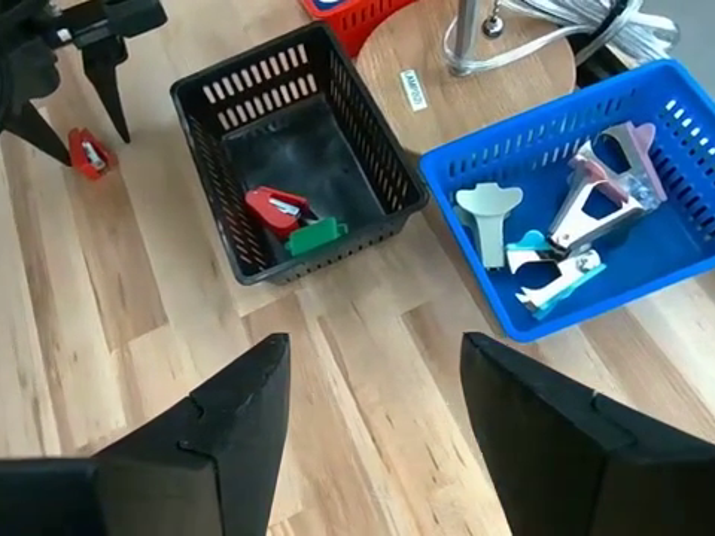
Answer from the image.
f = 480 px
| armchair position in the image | Can't see any armchair |
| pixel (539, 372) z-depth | 8 centimetres |
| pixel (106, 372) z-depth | 30 centimetres |
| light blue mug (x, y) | Not found |
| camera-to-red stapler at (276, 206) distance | 31 centimetres |
